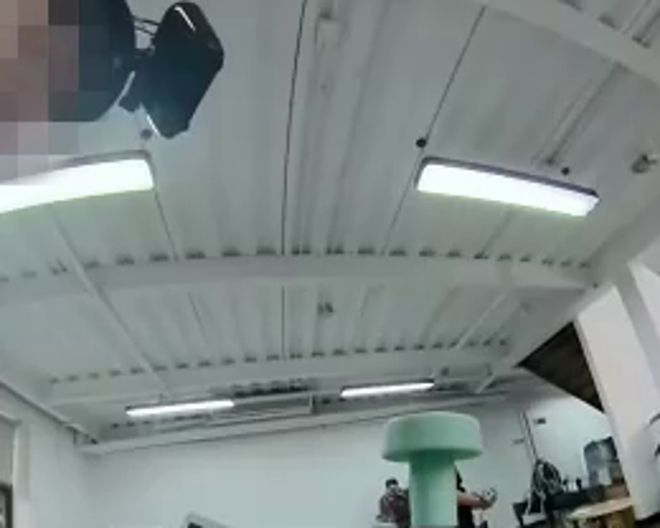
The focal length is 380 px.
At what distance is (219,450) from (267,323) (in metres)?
2.395

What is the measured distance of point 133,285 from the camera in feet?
8.677

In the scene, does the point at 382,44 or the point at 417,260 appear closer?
the point at 382,44

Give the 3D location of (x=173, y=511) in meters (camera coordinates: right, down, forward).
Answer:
(-2.221, 3.010, 4.290)

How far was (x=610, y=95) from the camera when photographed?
1893 millimetres

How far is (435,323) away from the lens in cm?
397.1

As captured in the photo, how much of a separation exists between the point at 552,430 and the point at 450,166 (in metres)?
4.640

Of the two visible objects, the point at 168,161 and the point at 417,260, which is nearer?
the point at 168,161

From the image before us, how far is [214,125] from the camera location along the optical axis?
2016mm

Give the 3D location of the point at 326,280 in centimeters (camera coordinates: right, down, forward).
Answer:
(-3.0, 11.6, 288.3)

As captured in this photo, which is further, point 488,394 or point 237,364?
point 488,394

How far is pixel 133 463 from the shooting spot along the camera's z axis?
15.283 ft

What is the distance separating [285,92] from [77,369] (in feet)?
11.294

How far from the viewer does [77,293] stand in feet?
8.662

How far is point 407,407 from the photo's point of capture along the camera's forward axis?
4.773 metres

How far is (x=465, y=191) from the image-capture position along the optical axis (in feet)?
6.760

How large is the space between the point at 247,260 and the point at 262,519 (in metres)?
3.482

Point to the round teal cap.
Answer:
(432, 437)
